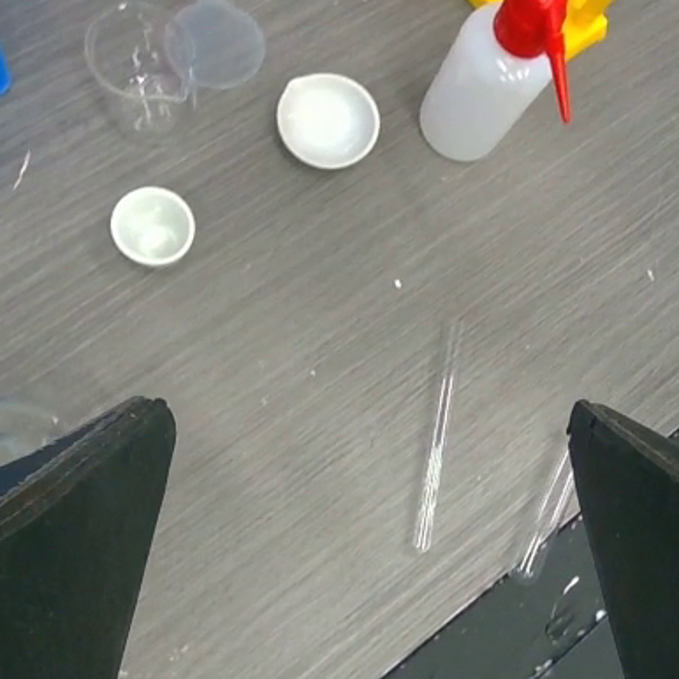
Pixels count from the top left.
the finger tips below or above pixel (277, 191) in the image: below
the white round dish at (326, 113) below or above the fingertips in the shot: above
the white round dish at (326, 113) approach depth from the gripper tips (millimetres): 313
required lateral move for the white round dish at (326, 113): left
